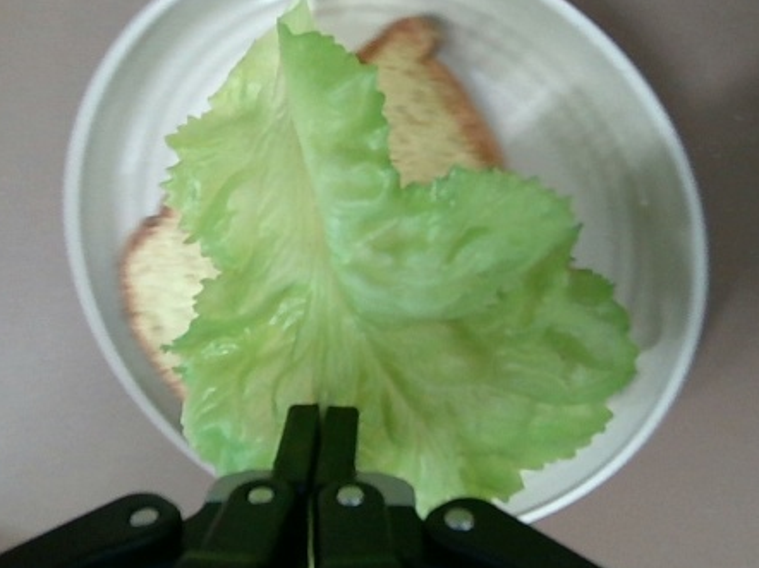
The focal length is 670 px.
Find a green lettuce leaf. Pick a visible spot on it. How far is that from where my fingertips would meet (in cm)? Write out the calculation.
Where the fingertips would meet: at (326, 447), depth ≈ 16.4 cm
Green lettuce leaf: at (431, 306), depth ≈ 15.7 cm
Forward = object depth − fingertip depth = 15.7 − 16.4 = -0.7 cm
Right of the fingertips ≈ 2.5 cm
Down from the fingertips ≈ -3.6 cm
Total distance = √(forward² + right² + down²) = √((-0.7)² + 2.5² + (-3.6)²) = 4.4 cm
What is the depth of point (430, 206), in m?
0.157
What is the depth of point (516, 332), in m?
0.161
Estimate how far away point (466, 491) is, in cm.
15.2
